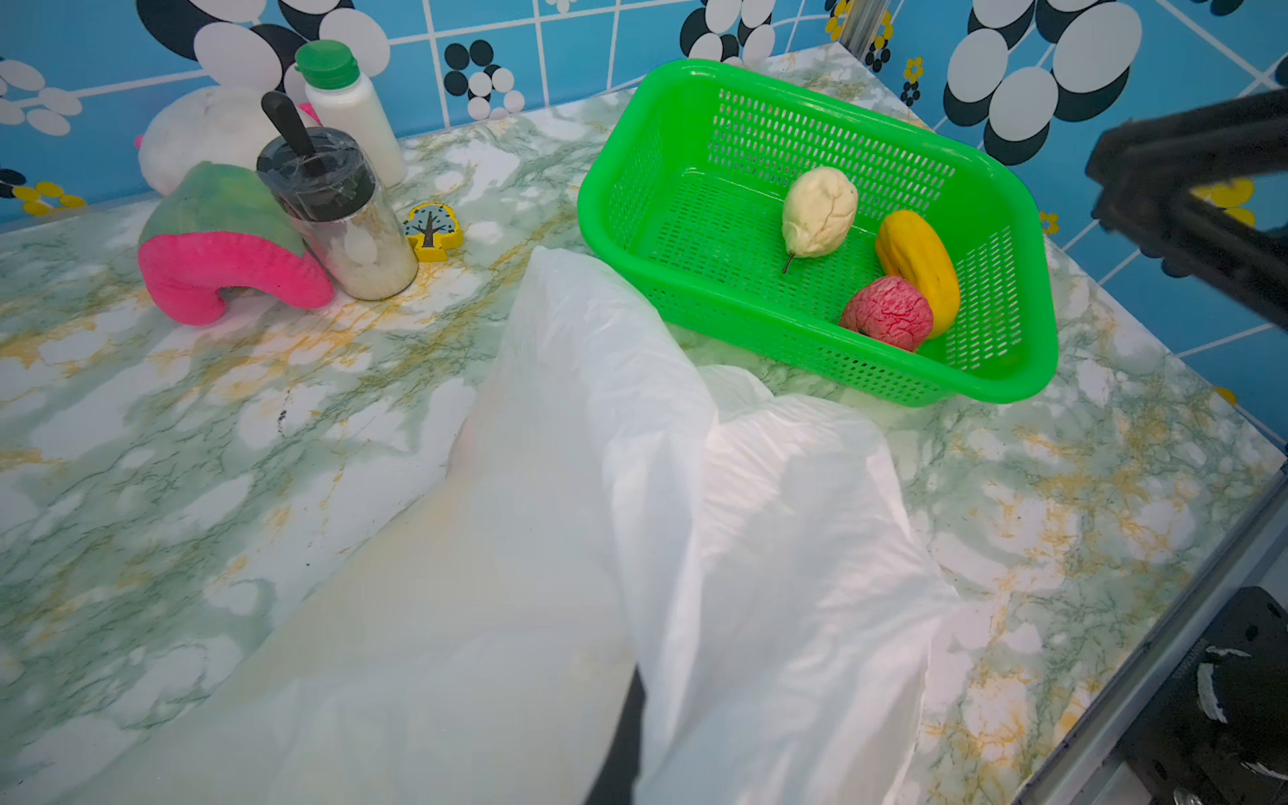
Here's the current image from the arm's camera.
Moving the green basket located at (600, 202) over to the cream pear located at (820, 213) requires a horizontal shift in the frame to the right.
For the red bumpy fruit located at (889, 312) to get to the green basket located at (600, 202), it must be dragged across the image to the left.
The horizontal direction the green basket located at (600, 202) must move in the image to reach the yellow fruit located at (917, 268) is right.
